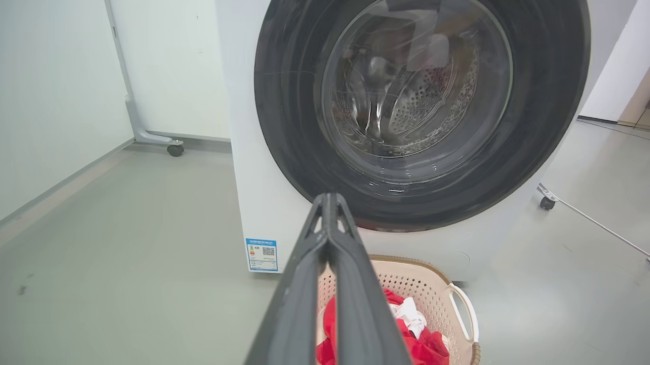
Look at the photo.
Query: If the photo were rotated a quarter turn counterclockwise, would the red garment @ (427, 350) end up nearer the bottom or top?
Result: Top
Query: Would turning the camera to the right make the red garment @ (427, 350) drift toward the edge of the frame?
Result: No
